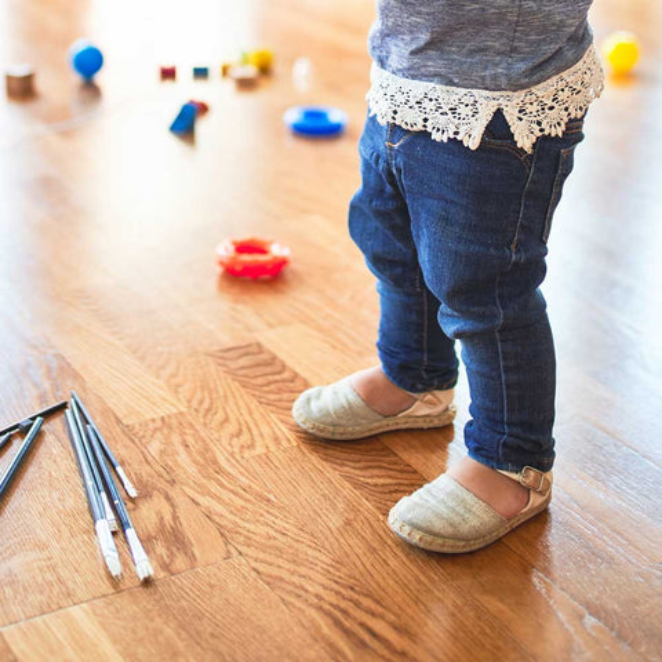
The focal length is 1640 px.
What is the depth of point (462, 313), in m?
1.235
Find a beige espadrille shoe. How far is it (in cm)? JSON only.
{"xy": [462, 513], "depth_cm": 126.0}
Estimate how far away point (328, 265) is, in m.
1.735
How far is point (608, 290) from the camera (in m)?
1.706
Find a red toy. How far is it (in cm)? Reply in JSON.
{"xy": [253, 257], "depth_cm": 168.3}
